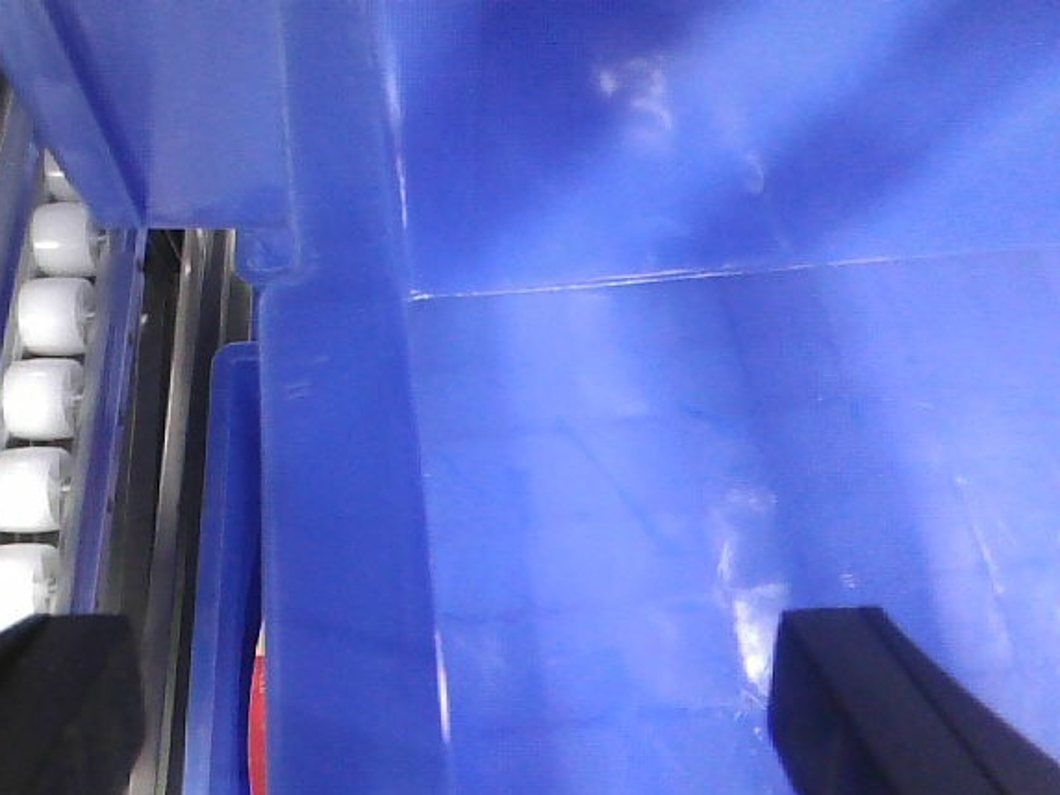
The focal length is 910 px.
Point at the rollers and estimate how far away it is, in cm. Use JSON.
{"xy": [32, 427], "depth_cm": 36.9}
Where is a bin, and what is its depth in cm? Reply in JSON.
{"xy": [616, 466], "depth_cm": 30.1}
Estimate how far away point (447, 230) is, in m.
0.29
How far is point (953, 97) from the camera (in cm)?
25.8
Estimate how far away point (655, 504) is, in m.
0.30
